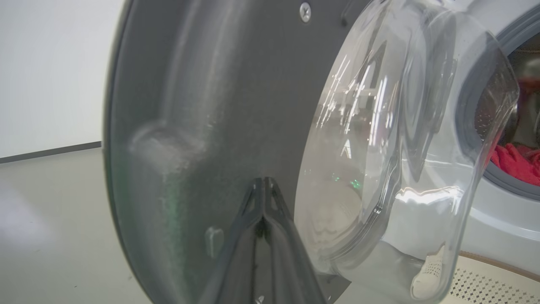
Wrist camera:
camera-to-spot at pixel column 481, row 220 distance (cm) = 40.8
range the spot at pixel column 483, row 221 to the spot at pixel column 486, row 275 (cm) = 14.1
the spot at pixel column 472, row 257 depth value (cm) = 44.0
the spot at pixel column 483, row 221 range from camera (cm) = 40.7
